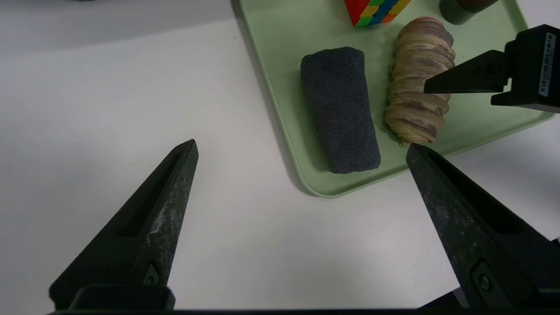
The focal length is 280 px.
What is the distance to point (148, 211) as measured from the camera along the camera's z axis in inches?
3.27

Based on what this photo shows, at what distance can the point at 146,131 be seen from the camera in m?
0.278

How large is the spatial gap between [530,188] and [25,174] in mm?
558

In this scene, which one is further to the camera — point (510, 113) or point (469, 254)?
point (510, 113)

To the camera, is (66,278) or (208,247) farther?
(208,247)

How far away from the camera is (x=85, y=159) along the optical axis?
0.262 m

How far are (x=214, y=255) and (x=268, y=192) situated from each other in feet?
0.263

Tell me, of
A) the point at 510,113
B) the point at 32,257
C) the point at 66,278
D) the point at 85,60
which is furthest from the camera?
the point at 510,113

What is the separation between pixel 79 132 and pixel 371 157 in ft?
0.914

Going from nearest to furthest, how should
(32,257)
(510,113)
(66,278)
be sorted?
(66,278) < (32,257) < (510,113)

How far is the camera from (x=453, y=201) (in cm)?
8.9

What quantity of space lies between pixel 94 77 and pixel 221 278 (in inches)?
9.16

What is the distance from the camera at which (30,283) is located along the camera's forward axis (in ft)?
0.778

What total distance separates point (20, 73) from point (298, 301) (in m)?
0.345

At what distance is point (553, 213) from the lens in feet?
1.164

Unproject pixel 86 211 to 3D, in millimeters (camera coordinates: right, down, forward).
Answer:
(-176, 48, 255)

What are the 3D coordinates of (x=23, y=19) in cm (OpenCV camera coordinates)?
(-25.0, -13.6, 27.4)

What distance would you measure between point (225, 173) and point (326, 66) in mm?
147

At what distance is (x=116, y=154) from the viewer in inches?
10.57

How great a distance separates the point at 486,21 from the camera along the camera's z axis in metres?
0.389

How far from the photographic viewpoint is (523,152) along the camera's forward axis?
0.362 meters

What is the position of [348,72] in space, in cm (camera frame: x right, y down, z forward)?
(6.8, -8.6, 27.8)

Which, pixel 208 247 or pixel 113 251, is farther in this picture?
pixel 208 247
